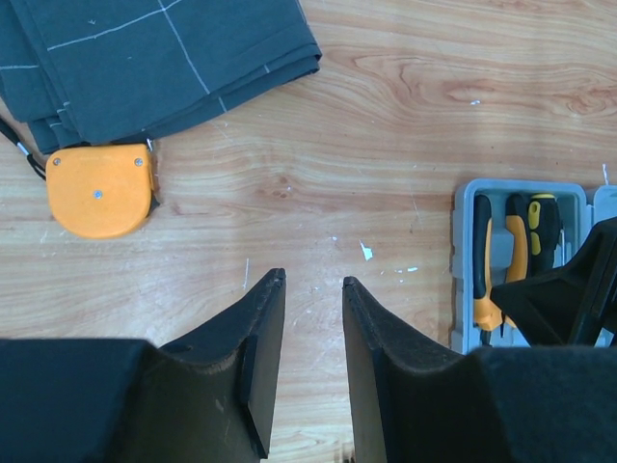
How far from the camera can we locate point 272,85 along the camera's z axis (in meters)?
0.253

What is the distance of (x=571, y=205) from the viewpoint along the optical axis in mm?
320

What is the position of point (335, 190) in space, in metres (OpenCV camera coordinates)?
(0.016, -0.034, 0.288)

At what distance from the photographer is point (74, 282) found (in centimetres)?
24.4

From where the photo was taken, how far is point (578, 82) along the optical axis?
0.344m

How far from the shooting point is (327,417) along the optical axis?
0.943 feet

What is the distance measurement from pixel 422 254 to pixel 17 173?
29.0 centimetres

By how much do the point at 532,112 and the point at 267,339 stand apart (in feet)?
1.118

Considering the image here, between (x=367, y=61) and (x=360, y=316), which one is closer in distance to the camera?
(x=360, y=316)

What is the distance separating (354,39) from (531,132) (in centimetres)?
17.8

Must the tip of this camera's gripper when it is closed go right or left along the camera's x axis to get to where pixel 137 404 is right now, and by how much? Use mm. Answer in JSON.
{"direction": "left", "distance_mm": 16}

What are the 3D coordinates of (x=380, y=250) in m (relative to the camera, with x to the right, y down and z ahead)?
(0.052, 0.012, 0.297)

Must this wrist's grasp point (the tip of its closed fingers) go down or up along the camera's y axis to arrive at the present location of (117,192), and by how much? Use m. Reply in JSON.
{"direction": "up", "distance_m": 0.045}

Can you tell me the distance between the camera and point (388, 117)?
298 mm

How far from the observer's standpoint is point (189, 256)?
0.859ft

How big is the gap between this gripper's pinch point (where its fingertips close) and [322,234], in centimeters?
13.7

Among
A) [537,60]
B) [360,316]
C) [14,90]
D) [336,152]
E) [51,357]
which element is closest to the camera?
[51,357]

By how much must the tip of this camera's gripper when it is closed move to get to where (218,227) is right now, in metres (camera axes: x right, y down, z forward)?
(-0.067, -0.024, 0.117)

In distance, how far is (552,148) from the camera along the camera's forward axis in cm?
33.8

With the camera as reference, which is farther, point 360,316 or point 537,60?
point 537,60

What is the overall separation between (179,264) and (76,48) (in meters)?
0.146

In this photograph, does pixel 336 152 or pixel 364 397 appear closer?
pixel 364 397

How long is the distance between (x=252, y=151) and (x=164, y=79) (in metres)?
0.072

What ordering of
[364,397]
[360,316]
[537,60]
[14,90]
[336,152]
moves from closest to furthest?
[364,397], [360,316], [14,90], [336,152], [537,60]

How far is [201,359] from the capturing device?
0.065 metres

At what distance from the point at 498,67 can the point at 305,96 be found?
0.177 meters

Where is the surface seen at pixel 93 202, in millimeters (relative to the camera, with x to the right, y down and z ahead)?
(-135, -20, 228)
